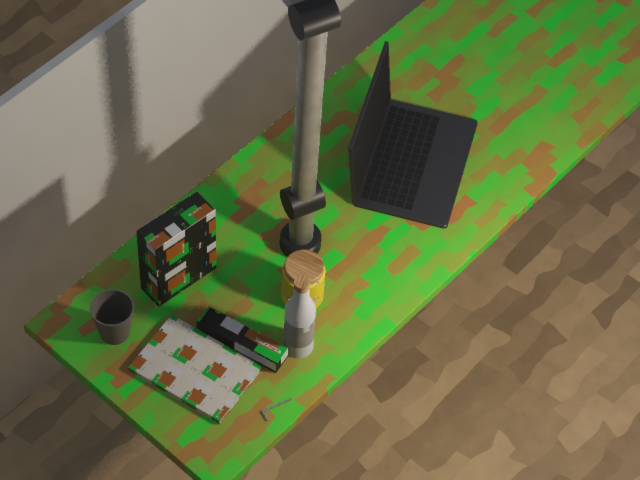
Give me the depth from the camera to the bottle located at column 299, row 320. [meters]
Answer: 3.29m
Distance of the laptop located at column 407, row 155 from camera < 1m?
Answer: No
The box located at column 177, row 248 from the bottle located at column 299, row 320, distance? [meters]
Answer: 0.28m
